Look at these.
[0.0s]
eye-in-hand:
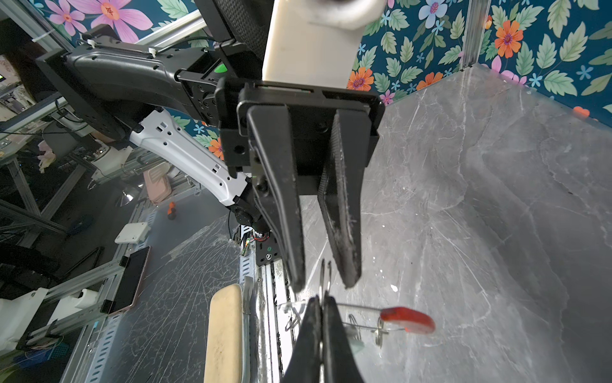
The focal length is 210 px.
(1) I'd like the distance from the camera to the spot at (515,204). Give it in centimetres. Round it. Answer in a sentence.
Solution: Relative to the camera, the spot at (515,204) sits at a depth of 42cm.
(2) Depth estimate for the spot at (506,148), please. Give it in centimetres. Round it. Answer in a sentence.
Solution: The distance from the camera to the spot at (506,148) comes out to 49cm.
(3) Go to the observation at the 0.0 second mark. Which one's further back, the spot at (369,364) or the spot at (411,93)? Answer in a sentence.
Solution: Of the spot at (369,364) and the spot at (411,93), the camera is farther from the spot at (411,93).
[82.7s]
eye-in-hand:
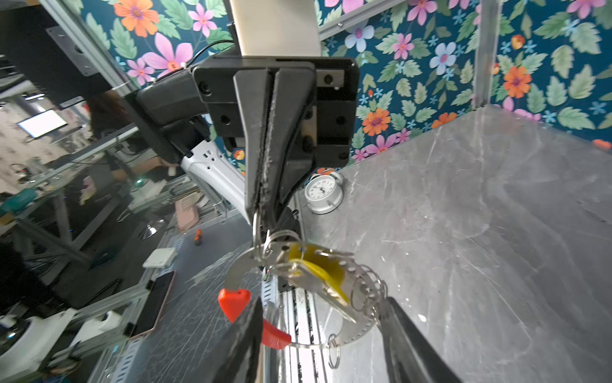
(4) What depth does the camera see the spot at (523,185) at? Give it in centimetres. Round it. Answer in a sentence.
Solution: The spot at (523,185) sits 48cm from the camera.
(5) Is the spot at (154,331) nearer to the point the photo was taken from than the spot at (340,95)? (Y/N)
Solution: N
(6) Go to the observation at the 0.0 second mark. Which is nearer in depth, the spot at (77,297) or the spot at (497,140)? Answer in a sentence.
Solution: The spot at (77,297) and the spot at (497,140) differ in depth, and the closer of them is the spot at (497,140).
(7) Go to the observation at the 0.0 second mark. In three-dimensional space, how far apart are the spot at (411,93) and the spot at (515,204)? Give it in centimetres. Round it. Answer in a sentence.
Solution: The 3D distance between the spot at (411,93) and the spot at (515,204) comes to 52cm.
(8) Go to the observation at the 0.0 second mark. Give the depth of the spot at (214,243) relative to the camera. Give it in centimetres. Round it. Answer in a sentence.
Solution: The spot at (214,243) lies at roughly 59cm from the camera.
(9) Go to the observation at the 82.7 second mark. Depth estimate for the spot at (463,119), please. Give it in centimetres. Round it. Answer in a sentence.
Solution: The distance from the camera to the spot at (463,119) is 73cm.
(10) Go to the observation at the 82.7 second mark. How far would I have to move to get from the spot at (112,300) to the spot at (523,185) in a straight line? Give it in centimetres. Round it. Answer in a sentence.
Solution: The direct distance between the spot at (112,300) and the spot at (523,185) works out to 117cm.
